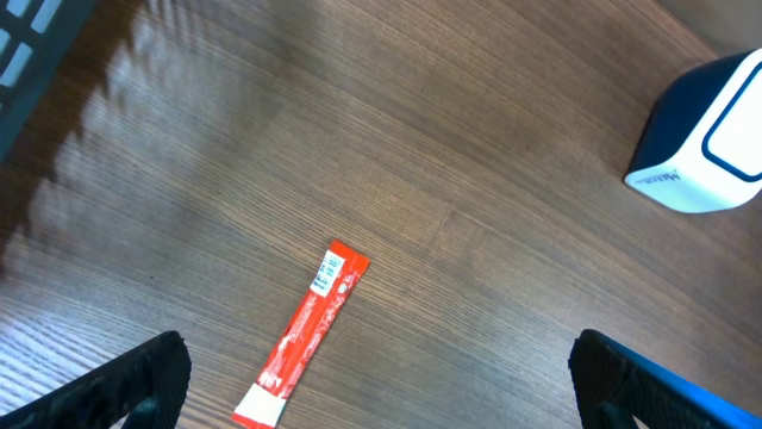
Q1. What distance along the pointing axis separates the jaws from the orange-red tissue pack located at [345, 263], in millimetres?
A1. 194 millimetres along the approach axis.

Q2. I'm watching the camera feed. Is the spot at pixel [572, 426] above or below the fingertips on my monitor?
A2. In the picture, the spot at pixel [572, 426] is below the fingertips.

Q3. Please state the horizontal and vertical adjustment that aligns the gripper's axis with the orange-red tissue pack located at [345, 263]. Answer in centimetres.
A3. The alignment correction needed for the orange-red tissue pack located at [345, 263] in the tool frame is 2.9 centimetres left and 10.1 centimetres down.

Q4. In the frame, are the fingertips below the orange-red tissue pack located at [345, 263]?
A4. Yes.

